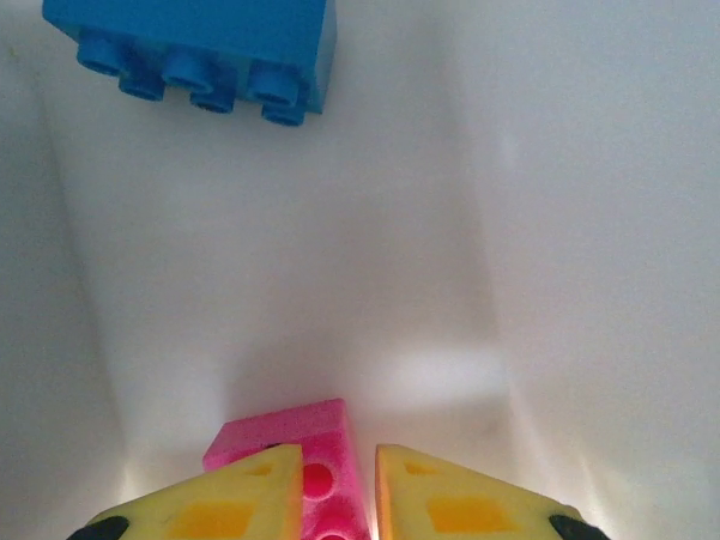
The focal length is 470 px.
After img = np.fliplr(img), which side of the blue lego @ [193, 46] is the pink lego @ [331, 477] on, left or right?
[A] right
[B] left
B

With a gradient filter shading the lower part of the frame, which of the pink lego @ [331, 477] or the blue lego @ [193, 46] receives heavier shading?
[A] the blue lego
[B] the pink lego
B

